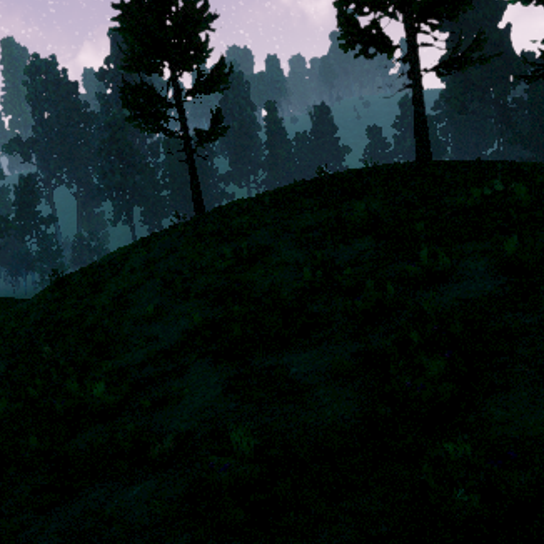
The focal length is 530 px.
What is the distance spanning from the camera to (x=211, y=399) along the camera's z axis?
7005 mm

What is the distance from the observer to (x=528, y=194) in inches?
494

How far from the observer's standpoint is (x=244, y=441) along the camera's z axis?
4735 mm

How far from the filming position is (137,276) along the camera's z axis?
17400 millimetres

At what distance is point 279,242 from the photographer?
46.8 ft

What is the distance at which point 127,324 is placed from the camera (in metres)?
14.4

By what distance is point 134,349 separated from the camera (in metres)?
12.0

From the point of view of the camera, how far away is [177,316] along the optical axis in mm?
12857

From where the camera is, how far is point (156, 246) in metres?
18.9
